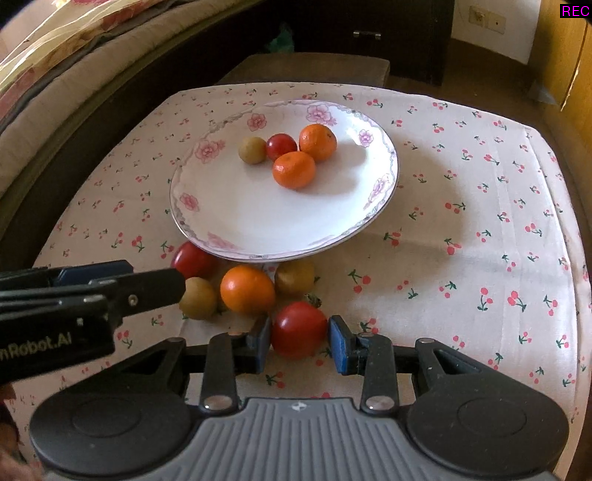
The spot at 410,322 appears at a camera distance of 16.6 cm.
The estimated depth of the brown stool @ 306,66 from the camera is 37.9 cm.
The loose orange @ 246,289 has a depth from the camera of 16.2 cm.
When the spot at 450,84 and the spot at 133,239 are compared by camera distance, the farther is the spot at 450,84.
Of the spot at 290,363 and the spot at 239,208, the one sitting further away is the spot at 239,208.
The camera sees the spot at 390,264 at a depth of 18.7 cm.
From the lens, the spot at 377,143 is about 21.2 cm away.
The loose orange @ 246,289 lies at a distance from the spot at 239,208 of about 8.6 cm.
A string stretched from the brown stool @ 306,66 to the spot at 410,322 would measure 42.1 cm.
